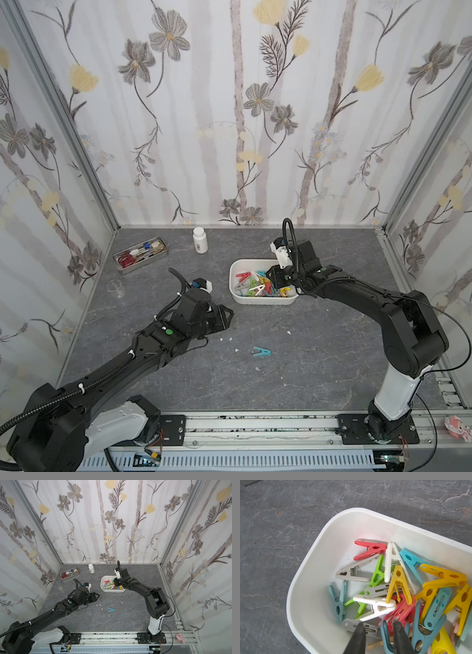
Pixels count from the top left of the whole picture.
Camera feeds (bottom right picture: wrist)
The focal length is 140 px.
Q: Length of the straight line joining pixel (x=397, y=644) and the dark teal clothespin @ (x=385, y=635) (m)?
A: 0.10 metres
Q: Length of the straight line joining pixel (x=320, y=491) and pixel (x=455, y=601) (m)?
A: 0.32 metres
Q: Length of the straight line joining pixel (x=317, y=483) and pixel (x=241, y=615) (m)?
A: 0.30 metres
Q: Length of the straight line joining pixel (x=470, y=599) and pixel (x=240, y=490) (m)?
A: 0.62 metres
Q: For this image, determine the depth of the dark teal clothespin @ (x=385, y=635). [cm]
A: 17 centimetres
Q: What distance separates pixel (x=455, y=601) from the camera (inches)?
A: 6 inches
